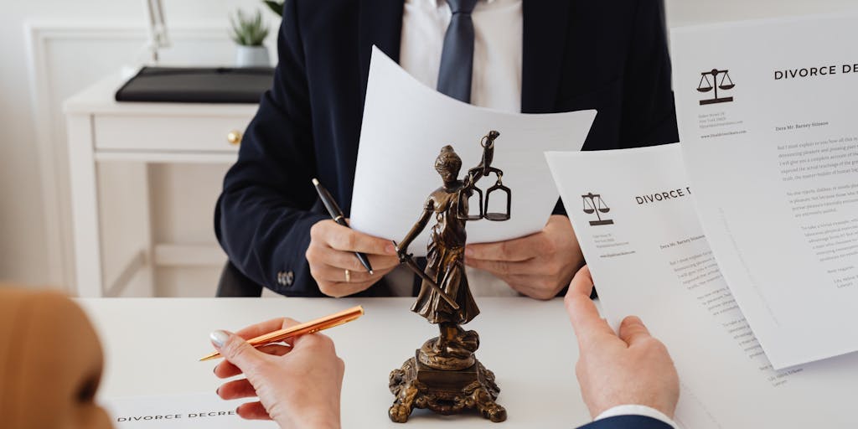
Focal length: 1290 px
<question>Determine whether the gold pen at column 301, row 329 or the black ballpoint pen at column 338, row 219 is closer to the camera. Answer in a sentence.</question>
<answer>Between the gold pen at column 301, row 329 and the black ballpoint pen at column 338, row 219, the lens is nearest to the gold pen.</answer>
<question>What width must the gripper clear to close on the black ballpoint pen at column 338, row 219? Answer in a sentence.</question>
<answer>To fit around the black ballpoint pen at column 338, row 219, the fingers should spread 0.4 inches.</answer>
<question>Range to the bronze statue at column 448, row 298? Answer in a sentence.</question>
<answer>In this image, the depth of the bronze statue at column 448, row 298 is roughly 39.5 inches.</answer>
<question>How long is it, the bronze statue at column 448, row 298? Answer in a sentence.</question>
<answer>Based on the photo, the length of the bronze statue at column 448, row 298 is estimated at 8.9 inches.</answer>
